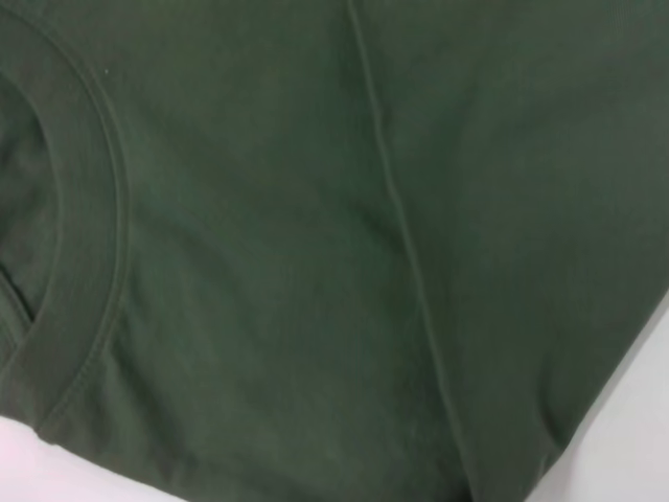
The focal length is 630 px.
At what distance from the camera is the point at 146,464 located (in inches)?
8.45

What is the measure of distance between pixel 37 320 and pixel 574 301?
0.595 feet

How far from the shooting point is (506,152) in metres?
0.206

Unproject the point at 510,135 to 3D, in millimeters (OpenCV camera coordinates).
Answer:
(55, -38, 205)

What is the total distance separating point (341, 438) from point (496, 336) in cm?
6.1

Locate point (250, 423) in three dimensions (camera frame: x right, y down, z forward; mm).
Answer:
(-30, 57, 212)

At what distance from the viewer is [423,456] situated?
206mm

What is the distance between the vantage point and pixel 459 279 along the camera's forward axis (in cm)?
20.6

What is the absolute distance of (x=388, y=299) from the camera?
0.210m

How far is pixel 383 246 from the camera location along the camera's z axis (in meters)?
0.211

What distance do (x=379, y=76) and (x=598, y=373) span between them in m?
0.119

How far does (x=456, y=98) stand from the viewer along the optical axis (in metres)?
0.208

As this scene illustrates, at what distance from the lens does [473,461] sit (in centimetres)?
20.3

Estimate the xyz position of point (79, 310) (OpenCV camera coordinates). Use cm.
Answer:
(-9.0, 2.0, 22.0)

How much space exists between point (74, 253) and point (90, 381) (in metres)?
0.044

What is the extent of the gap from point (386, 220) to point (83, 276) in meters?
0.107

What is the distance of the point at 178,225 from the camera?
0.718 feet

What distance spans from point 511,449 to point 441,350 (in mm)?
37
